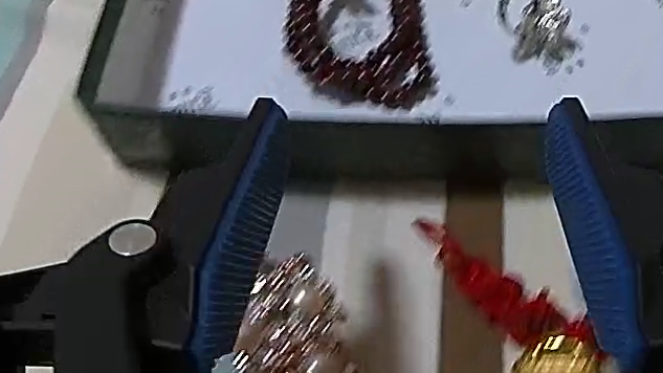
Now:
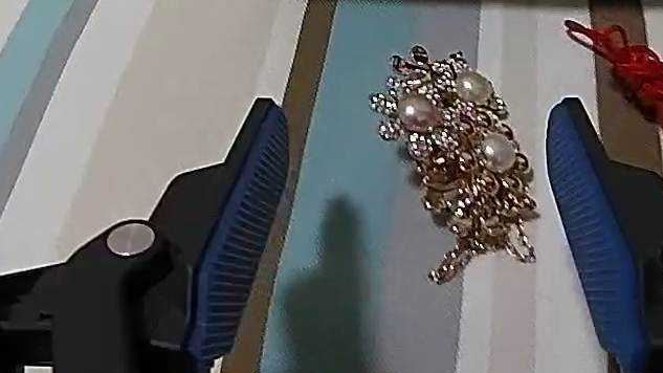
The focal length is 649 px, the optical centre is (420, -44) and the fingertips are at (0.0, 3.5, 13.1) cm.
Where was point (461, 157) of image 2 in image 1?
out of view
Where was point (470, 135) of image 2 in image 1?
[295, 354]
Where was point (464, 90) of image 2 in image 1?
[294, 305]
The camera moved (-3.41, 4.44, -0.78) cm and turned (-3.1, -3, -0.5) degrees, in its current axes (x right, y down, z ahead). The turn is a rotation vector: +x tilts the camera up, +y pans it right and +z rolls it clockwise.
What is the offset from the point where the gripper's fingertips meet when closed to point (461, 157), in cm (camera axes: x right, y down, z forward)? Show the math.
Same point in image 1: out of view, so can't triangulate
Depth ≈ 14.2 cm
Right of the camera ≈ 0.9 cm
Down from the camera ≈ 4.6 cm
From the fingertips = (right, down, depth) − fingertips = (0.9, 4.6, 14.2) − (0.0, 3.5, 13.1) = (0.9, 1.1, 1.1) cm
Would closing now pinch that exact spot? maybe
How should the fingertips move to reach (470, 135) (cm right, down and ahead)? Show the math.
Same point in image 1: (295, 354)
Lens distortion: too large to triangulate
Depth ≈ 14.5 cm
Right of the camera = (x − centre x) × depth ÷ focal length = (470 − 420) × 14.5 ÷ 649 = 1.1 cm
Down from the camera = (y − centre y) × depth ÷ focal length = (135 − (-44)) × 14.5 ÷ 649 = 4.0 cm
From the fingertips = (right, down, depth) − fingertips = (1.1, 4.0, 14.5) − (0.0, 3.5, 13.1) = (1.1, 0.5, 1.4) cm
Would closing now pinch that exact spot? maybe
